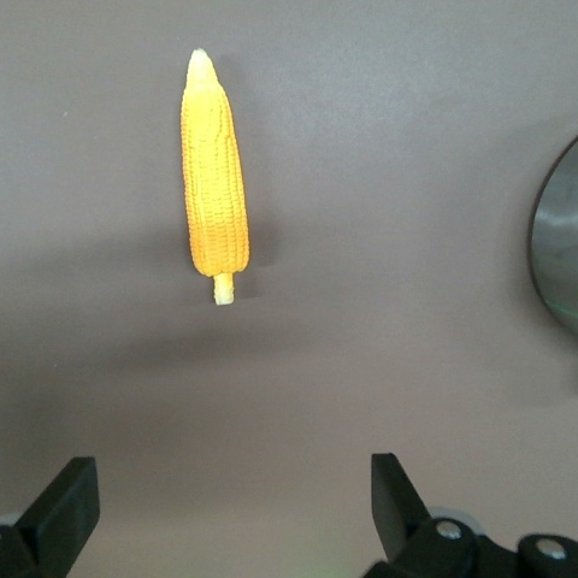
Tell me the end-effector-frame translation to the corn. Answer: Left: 2.7 centimeters / up: 9.7 centimeters / forward: 23.1 centimeters.
